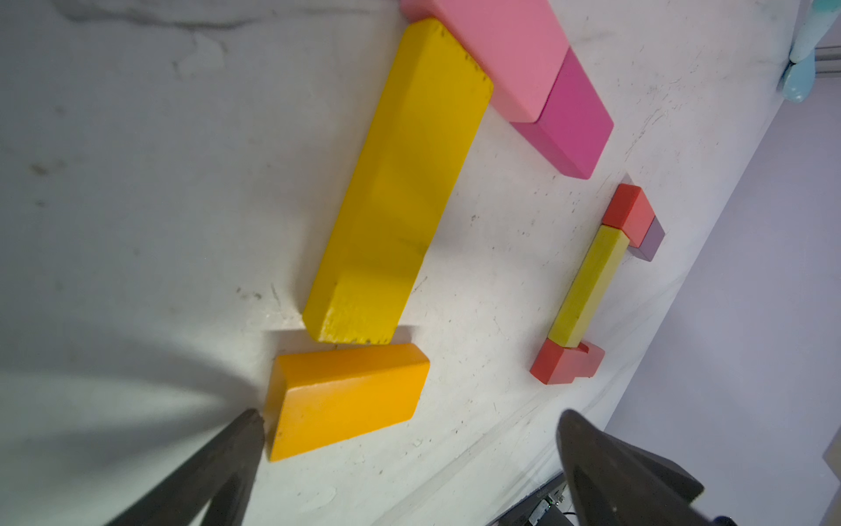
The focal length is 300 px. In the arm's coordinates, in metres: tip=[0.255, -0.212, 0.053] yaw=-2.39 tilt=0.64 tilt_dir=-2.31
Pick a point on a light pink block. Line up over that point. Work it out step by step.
Light pink block: pixel (500, 54)
Going straight down, the gripper lands at: (379, 383)
Gap right in the image ≈ 0.046 m
Gap up in the image ≈ 0.102 m
Image right, in the arm's axes = (cos(yaw), sin(yaw)) = (cos(-2.39), sin(-2.39)) = (-0.731, -0.683)
Image up, in the arm's axes = (-sin(yaw), cos(yaw)) = (0.683, -0.731)
Move = gap right * image right + gap up * image up = 0.046 * (-0.731, -0.683) + 0.102 * (0.683, -0.731) = (0.036, -0.106) m
Goal = tip + move = (0.255, -0.212) + (0.036, -0.106) = (0.291, -0.318) m
Distance to move = sqrt(0.036^2 + (-0.106)^2) = 0.112 m
Lined up before the move (within 0.02 m)? 0.112 >= 0.02, so no
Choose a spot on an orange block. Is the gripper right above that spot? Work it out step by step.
Orange block: pixel (350, 400)
Going straight down, the gripper lands at: (379, 383)
Gap right in the image ≈ -0.012 m
Gap up in the image ≈ -0.001 m
Image right, in the arm's axes = (cos(yaw), sin(yaw)) = (cos(-2.39), sin(-2.39)) = (-0.731, -0.683)
Image up, in the arm's axes = (-sin(yaw), cos(yaw)) = (0.683, -0.731)
Move = gap right * image right + gap up * image up = -0.012 * (-0.731, -0.683) + (-0.001) * (0.683, -0.731) = (0.008, 0.009) m
Goal = tip + move = (0.255, -0.212) + (0.008, 0.009) = (0.263, -0.203) m
Distance to move = sqrt(0.008^2 + 0.009^2) = 0.012 m
Lined up (within 0.02 m)? 0.012 < 0.02, so yes
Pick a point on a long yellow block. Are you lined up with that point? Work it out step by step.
Long yellow block: pixel (400, 183)
Going straight down, the gripper lands at: (379, 383)
Gap right in the image ≈ 0.010 m
Gap up in the image ≈ 0.069 m
Image right, in the arm's axes = (cos(yaw), sin(yaw)) = (cos(-2.39), sin(-2.39)) = (-0.731, -0.683)
Image up, in the arm's axes = (-sin(yaw), cos(yaw)) = (0.683, -0.731)
Move = gap right * image right + gap up * image up = 0.010 * (-0.731, -0.683) + 0.069 * (0.683, -0.731) = (0.040, -0.057) m
Goal = tip + move = (0.255, -0.212) + (0.040, -0.057) = (0.295, -0.269) m
Distance to move = sqrt(0.040^2 + (-0.057)^2) = 0.070 m
Lined up (within 0.02 m)? 0.070 >= 0.02, so no
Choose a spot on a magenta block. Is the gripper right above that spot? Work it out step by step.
Magenta block: pixel (569, 122)
Going straight down, the gripper lands at: (379, 383)
Gap right in the image ≈ 0.095 m
Gap up in the image ≈ 0.084 m
Image right, in the arm's axes = (cos(yaw), sin(yaw)) = (cos(-2.39), sin(-2.39)) = (-0.731, -0.683)
Image up, in the arm's axes = (-sin(yaw), cos(yaw)) = (0.683, -0.731)
Move = gap right * image right + gap up * image up = 0.095 * (-0.731, -0.683) + 0.084 * (0.683, -0.731) = (-0.012, -0.126) m
Goal = tip + move = (0.255, -0.212) + (-0.012, -0.126) = (0.243, -0.338) m
Distance to move = sqrt((-0.012)^2 + (-0.126)^2) = 0.127 m
Lined up (within 0.02 m)? 0.127 >= 0.02, so no
